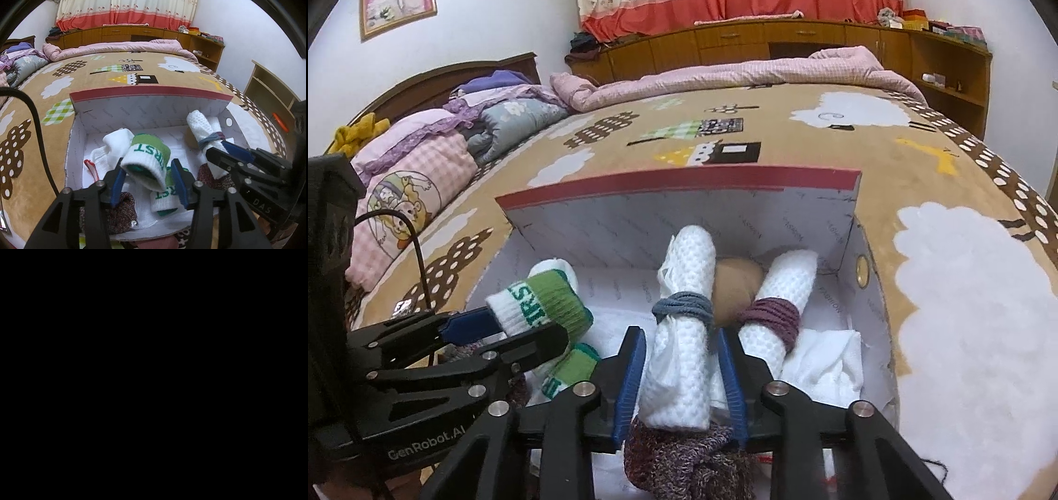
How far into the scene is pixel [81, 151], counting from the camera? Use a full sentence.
The camera's distance to pixel [81, 151] comes out to 15.9 centimeters.
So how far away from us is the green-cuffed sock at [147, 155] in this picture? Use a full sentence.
Along the camera's viewing axis, the green-cuffed sock at [147, 155] is 9.8 centimeters out.
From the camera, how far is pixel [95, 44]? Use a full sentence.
The range from the camera to pixel [95, 44] is 92.1 centimeters.
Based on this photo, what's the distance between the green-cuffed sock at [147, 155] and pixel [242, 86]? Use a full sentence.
In the real scene, the green-cuffed sock at [147, 155] and pixel [242, 86] are separated by 183.1 centimeters, point to point.
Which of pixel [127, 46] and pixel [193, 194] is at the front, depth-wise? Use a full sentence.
Measured from the camera, the closer of pixel [127, 46] and pixel [193, 194] is pixel [193, 194].
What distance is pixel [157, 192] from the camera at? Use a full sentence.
The camera's distance to pixel [157, 192] comes out to 12.2 centimeters.
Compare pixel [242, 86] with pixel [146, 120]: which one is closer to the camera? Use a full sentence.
Checking pixel [242, 86] against pixel [146, 120], the one with less depth is pixel [146, 120].
